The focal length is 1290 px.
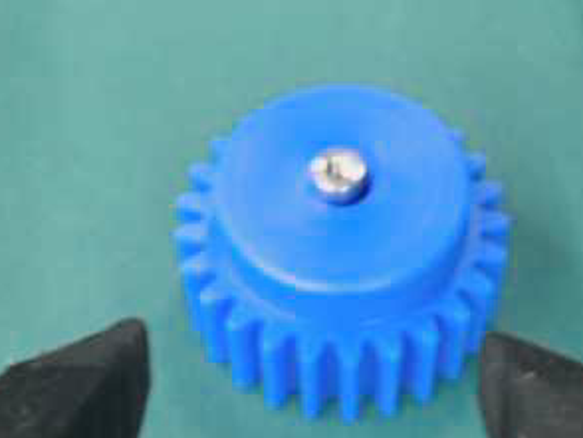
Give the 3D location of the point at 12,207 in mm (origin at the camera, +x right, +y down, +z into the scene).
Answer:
(-74, -3, 347)

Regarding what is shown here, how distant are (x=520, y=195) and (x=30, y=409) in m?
0.24

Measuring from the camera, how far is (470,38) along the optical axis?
14.88 inches

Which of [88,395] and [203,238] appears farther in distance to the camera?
[203,238]

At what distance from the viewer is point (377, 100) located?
30.9 centimetres

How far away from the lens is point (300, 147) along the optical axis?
301 millimetres

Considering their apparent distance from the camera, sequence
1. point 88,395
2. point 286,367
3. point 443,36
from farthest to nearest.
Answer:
point 443,36 → point 286,367 → point 88,395

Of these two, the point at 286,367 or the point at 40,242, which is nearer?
the point at 286,367

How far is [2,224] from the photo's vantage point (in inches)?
13.54

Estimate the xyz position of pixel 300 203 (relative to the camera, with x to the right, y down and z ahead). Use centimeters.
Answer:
(0.2, -0.4, 29.2)

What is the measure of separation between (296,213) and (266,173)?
0.01m

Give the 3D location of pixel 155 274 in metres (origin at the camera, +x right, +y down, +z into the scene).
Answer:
(-0.035, 0.014, 0.334)

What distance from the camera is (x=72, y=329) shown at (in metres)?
0.33

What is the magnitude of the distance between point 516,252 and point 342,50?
0.273ft

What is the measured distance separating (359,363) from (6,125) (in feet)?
0.44

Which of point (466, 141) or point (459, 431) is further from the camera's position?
point (466, 141)

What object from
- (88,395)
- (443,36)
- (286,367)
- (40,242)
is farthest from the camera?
(443,36)

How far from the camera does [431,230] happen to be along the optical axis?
0.941 feet

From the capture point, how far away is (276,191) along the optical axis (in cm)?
29.4

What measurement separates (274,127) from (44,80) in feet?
0.32

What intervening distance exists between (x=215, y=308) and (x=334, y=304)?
0.03 meters

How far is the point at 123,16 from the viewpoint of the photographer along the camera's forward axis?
386 millimetres

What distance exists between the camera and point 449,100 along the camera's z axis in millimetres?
365
